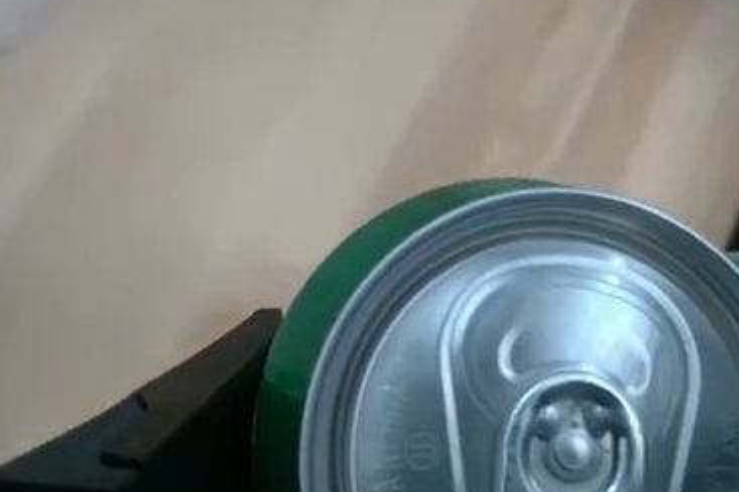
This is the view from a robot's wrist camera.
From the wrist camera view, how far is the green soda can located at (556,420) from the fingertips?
1.5 in
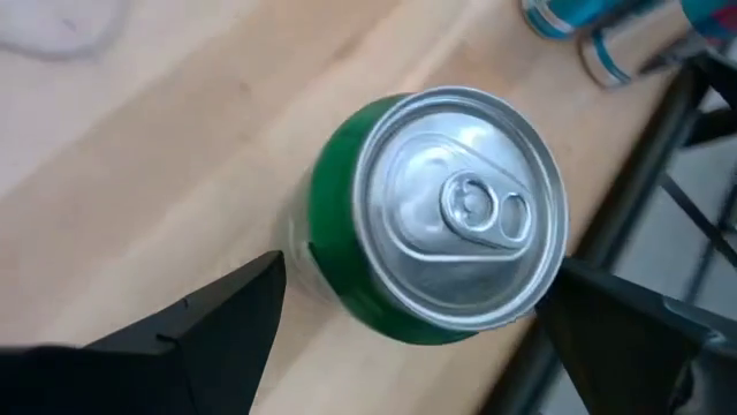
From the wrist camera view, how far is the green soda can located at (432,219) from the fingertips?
1.2 in
